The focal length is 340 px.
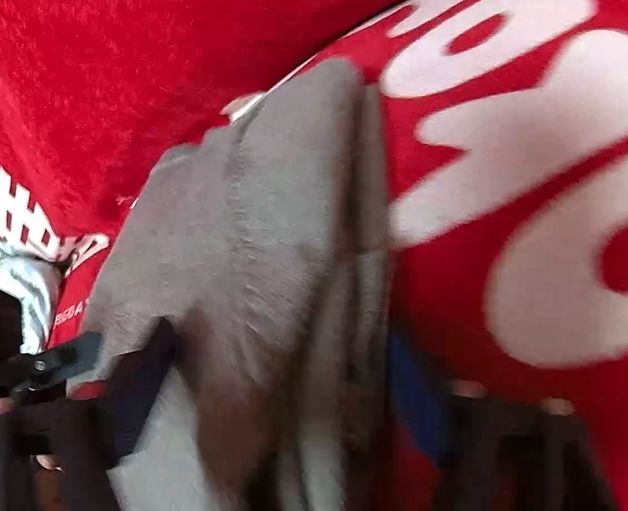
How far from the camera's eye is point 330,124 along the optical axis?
0.143 metres

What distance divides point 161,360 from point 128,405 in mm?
26

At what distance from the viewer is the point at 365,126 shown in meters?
0.157

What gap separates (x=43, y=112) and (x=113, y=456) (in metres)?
0.367

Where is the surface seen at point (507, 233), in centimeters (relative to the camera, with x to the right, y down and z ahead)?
(6.8, -0.7, 10.7)

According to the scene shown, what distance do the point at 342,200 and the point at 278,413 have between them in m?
0.079

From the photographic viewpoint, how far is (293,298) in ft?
0.364

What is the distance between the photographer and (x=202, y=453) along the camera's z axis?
9.2 cm

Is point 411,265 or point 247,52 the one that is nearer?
point 411,265

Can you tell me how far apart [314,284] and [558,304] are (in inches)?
3.20

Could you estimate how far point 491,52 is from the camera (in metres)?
0.133

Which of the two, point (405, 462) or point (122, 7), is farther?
point (122, 7)

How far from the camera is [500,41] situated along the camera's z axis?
13.1 cm

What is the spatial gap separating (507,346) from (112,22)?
1.000 ft

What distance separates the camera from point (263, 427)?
0.095 m

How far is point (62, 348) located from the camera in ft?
0.459

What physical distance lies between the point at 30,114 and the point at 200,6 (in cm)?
25.9

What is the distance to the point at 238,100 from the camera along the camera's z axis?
0.917 ft

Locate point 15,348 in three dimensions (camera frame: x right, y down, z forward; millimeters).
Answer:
(-242, 83, 197)

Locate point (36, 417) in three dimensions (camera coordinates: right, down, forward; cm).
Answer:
(-6.7, 4.3, 5.7)

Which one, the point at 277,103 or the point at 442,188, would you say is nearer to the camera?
the point at 442,188

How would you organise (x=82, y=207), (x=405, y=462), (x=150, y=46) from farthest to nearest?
(x=82, y=207)
(x=150, y=46)
(x=405, y=462)

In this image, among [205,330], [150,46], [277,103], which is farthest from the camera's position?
[150,46]
